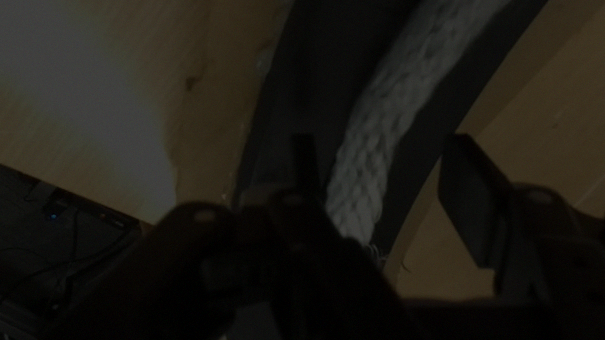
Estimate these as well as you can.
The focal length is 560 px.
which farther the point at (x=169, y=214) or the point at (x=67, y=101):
the point at (x=67, y=101)
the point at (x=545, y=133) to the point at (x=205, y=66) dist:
18.8 cm
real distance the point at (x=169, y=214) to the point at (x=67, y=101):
14.4 cm
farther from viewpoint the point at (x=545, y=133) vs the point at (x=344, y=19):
the point at (x=545, y=133)
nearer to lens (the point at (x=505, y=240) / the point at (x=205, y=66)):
the point at (x=505, y=240)
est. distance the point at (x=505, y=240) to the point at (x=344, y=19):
8.5 cm
